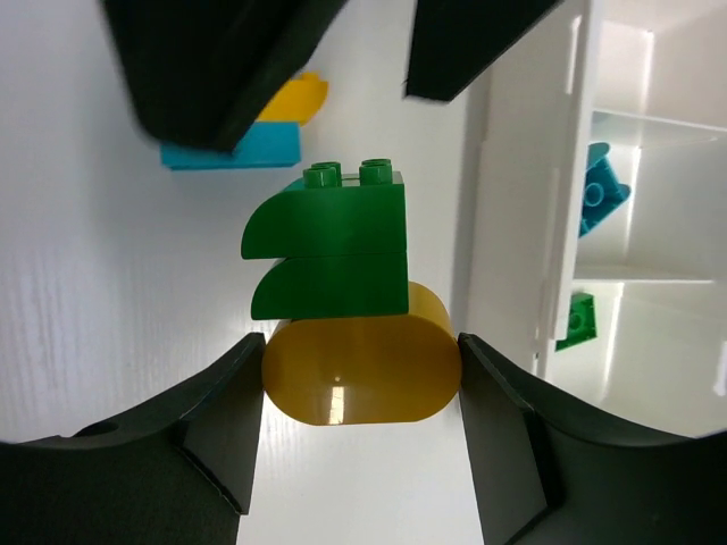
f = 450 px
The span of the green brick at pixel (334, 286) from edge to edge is 18 millimetres.
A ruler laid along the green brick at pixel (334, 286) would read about 44 millimetres.
